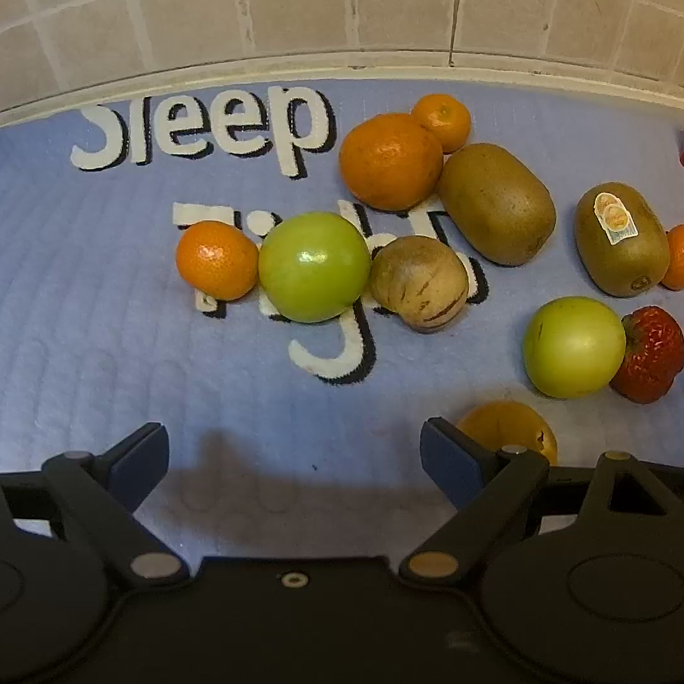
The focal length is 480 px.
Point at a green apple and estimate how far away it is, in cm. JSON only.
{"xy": [314, 260], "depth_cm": 20.1}
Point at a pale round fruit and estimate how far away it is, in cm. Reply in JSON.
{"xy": [417, 277], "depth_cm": 19.7}
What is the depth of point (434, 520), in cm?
17.2
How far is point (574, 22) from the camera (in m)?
0.267
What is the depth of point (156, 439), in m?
0.135
